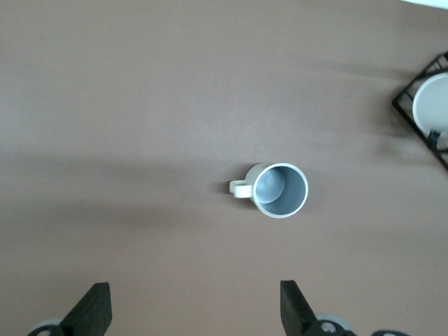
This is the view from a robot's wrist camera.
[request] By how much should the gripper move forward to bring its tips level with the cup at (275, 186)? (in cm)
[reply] approx. 34.7 cm
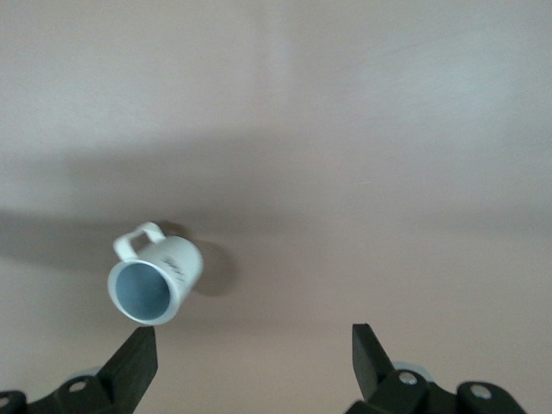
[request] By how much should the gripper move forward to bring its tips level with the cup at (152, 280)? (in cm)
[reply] approx. 26.6 cm
